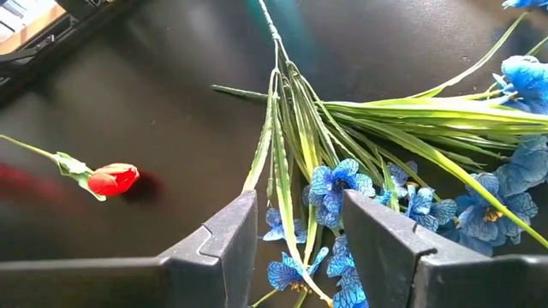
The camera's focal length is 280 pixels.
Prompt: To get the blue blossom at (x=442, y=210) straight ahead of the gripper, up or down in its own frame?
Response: down

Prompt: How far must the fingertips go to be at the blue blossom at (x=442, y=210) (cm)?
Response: 10.0

